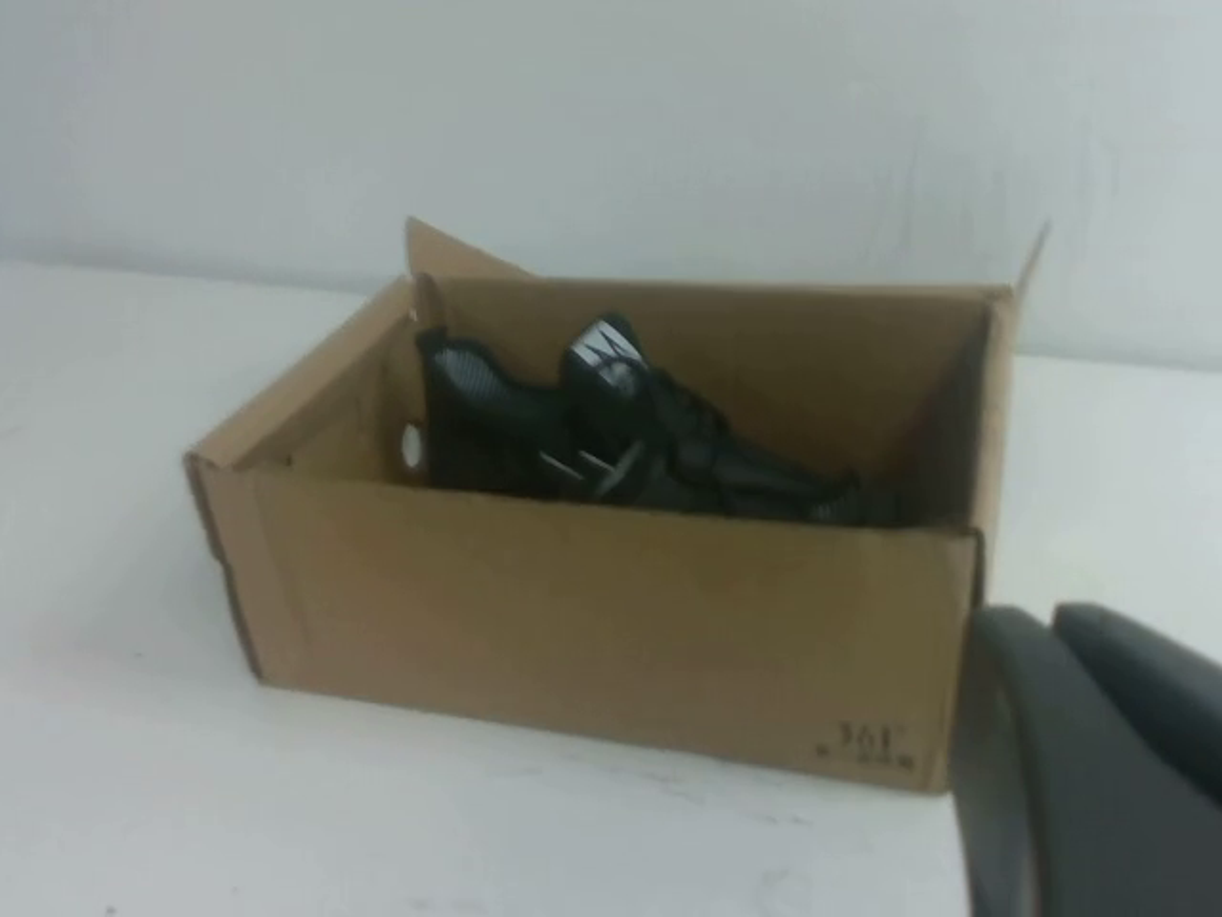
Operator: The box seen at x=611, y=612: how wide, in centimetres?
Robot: approx. 32.0 cm
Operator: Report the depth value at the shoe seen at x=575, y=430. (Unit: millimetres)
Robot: approx. 575 mm
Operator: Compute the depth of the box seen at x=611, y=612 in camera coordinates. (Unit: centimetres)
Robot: approx. 44.9 cm
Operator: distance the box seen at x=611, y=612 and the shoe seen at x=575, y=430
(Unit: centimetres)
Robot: approx. 14.8 cm
